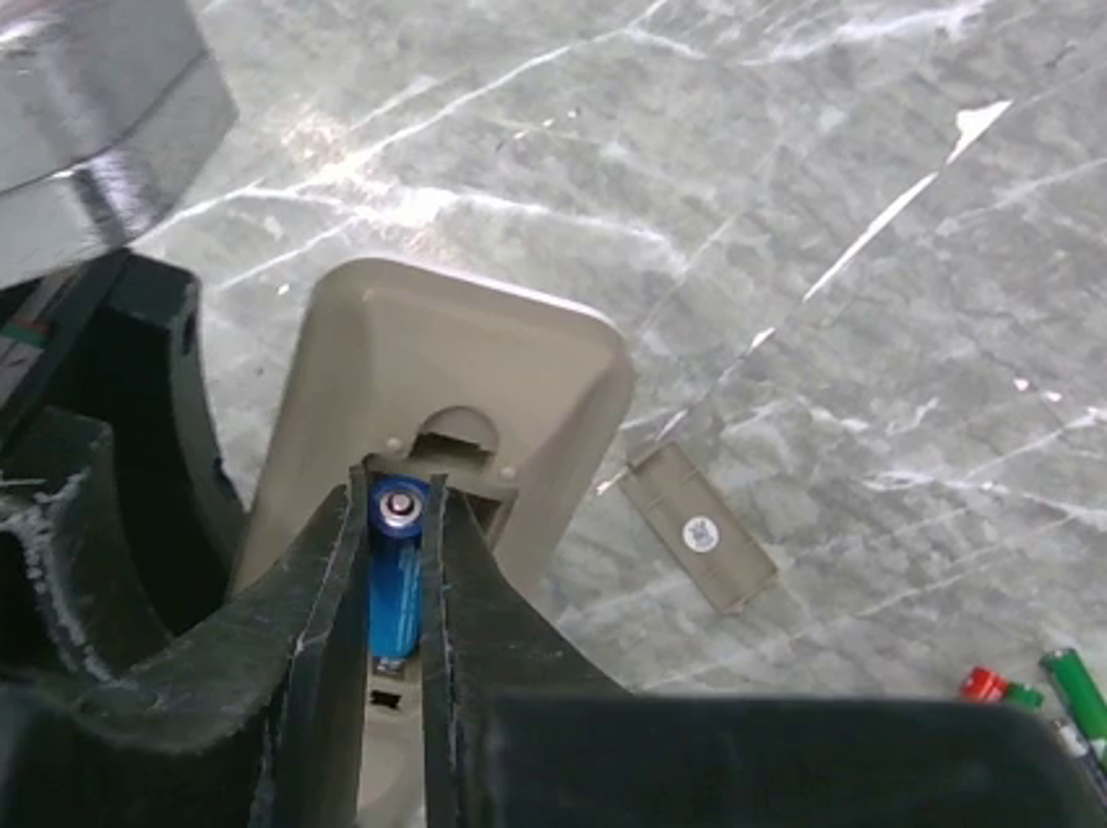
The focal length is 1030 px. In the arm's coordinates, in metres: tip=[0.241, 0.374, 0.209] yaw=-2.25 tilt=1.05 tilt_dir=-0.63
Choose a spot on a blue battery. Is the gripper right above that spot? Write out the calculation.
Blue battery: at (399, 496)
Where the gripper would land: (479, 541)
Error right in the picture ≈ 0.001 m
Error up in the picture ≈ 0.002 m
Picture right, in the arm's axes = (cos(yaw), sin(yaw)) = (cos(-2.25), sin(-2.25)) = (-0.628, -0.778)
Picture up, in the arm's axes = (-sin(yaw), cos(yaw)) = (0.778, -0.628)
Move = error right × picture right + error up × picture up = 0.001 × (-0.628, -0.778) + 0.002 × (0.778, -0.628) = (0.001, -0.002) m
Goal = tip + move = (0.241, 0.374) + (0.001, -0.002) = (0.242, 0.372) m
Distance to move = √(0.001² + (-0.002)²) = 0.002 m
Lined up (within 0.02 m)? 0.002 < 0.02, so yes
